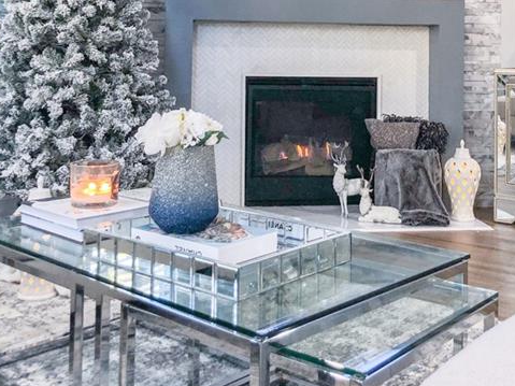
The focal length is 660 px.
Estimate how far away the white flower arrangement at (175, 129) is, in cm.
163.9
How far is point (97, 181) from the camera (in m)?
1.89
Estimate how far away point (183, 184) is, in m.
1.62
